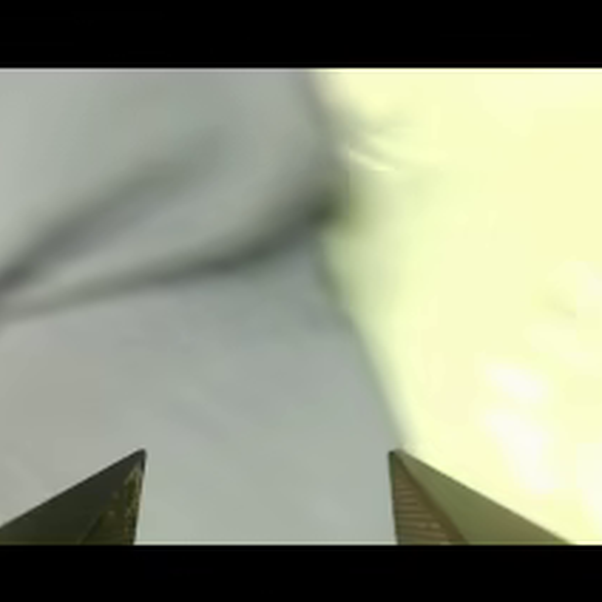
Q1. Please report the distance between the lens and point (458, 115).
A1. 21.3 centimeters

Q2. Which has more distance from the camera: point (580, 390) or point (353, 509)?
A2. Point (353, 509)

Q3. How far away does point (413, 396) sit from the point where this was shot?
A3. 24.6 centimeters

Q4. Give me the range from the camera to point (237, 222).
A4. 26.2 centimeters

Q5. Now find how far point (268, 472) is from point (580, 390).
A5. 13.8 centimeters

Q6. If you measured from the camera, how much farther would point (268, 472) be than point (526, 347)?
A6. 7.1 centimeters

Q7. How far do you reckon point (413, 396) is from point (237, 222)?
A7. 9.7 centimeters

